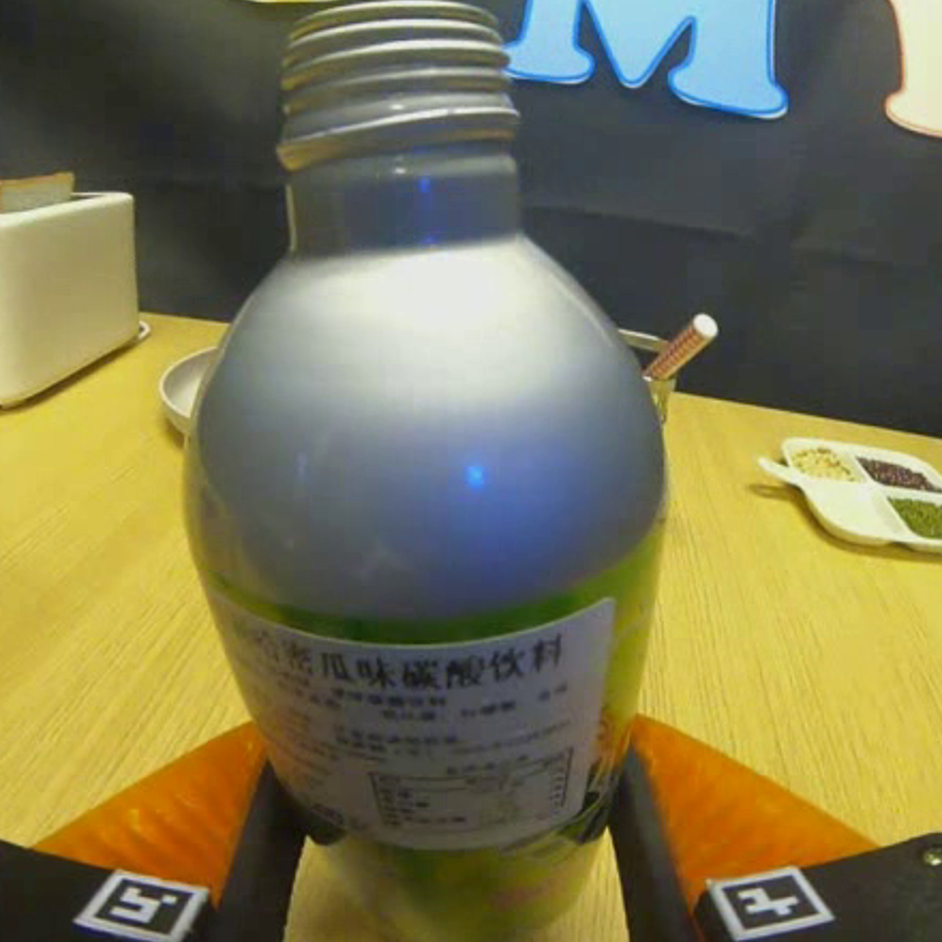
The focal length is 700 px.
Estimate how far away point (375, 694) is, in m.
0.076
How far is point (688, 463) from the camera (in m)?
0.465
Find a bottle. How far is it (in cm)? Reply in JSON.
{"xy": [429, 504], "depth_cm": 6.8}
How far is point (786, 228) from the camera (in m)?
0.627
